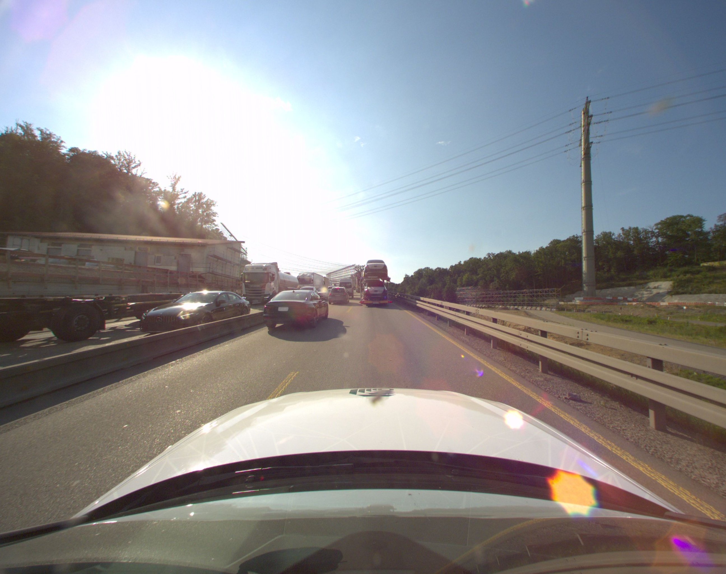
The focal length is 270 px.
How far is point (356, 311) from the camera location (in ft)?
56.7

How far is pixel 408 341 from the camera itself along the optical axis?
762cm

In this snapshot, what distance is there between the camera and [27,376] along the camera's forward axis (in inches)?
150

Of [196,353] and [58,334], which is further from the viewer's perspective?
[58,334]

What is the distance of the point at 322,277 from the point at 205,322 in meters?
50.8

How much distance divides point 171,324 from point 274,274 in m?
17.1

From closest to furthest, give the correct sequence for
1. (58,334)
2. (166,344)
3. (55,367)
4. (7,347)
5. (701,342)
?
(55,367)
(166,344)
(7,347)
(58,334)
(701,342)

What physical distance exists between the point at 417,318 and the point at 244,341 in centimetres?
803

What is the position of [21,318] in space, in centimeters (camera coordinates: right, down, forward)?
(-1053, 100, 825)

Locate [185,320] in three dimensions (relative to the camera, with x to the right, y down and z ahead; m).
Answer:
(-5.91, 1.12, 8.80)

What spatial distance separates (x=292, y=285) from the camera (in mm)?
32715

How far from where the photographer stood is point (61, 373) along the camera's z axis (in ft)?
13.8

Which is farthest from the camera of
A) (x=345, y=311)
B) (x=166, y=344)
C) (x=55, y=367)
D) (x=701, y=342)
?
(x=701, y=342)

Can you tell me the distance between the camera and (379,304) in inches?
919

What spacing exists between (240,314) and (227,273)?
1220 inches

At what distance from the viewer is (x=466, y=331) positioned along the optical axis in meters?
9.06

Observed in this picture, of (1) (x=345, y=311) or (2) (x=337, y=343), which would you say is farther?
(1) (x=345, y=311)

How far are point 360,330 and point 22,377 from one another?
7.47 meters

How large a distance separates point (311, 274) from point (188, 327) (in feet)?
127

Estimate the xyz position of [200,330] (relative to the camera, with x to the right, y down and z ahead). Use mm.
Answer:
(-4684, 1240, 7593)

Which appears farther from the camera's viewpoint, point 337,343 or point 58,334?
point 58,334

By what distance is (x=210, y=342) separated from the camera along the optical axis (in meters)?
7.65

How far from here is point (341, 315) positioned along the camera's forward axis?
49.6ft
